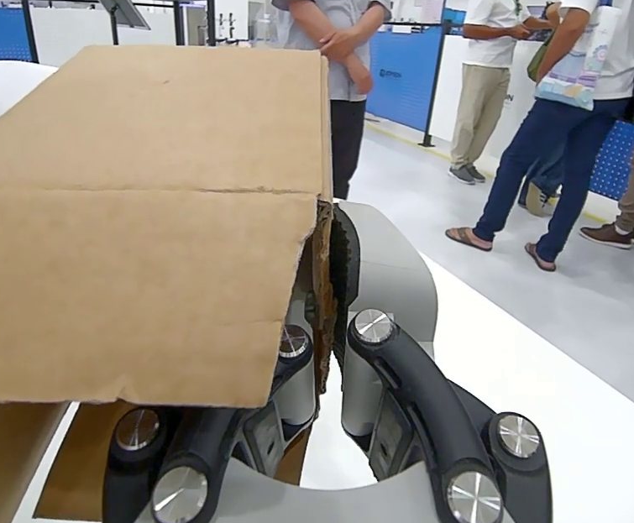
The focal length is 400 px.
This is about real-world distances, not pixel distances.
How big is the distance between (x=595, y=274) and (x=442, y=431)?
2.266 m

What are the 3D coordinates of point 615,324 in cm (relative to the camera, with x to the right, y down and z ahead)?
(120.1, 27.0, 156.7)

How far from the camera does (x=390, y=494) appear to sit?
64mm

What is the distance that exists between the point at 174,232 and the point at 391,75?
448.6 centimetres

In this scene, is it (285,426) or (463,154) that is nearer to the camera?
(285,426)

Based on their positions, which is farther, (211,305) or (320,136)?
(320,136)

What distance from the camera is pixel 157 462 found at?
0.070 metres

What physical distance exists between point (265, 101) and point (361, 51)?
4.629 ft

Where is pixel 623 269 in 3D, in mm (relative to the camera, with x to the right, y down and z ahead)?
(1556, 57, 1947)

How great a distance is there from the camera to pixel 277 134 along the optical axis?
9.3 cm

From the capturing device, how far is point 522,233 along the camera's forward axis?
7.410 ft

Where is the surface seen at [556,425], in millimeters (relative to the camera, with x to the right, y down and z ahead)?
(218, 153, 367)

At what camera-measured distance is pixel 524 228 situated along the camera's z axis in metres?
2.320

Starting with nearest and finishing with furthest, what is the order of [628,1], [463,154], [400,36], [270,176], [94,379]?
1. [94,379]
2. [270,176]
3. [628,1]
4. [463,154]
5. [400,36]

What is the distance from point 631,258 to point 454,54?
2.280 m

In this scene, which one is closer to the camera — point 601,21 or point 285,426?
point 285,426

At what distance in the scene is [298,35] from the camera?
128.6cm

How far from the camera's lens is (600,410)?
38.0cm

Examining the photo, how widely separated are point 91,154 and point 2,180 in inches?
0.62

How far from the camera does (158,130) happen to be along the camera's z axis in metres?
0.094

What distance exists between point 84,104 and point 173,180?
0.042 metres

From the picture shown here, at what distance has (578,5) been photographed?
1.346m

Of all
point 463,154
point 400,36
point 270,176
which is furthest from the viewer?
point 400,36
